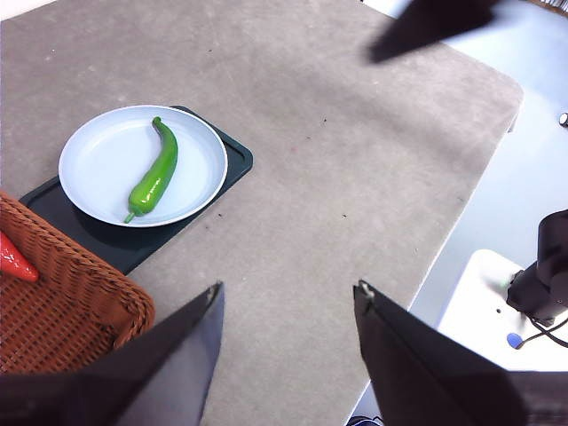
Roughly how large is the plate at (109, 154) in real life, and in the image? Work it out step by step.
Actual size ≈ 20.2 cm
Opposite edges: (59, 165), (227, 165)
Apparent size = 227 - 59 = 168 px
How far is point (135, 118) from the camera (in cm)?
56.9
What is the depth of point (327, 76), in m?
0.708
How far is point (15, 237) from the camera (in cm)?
42.7
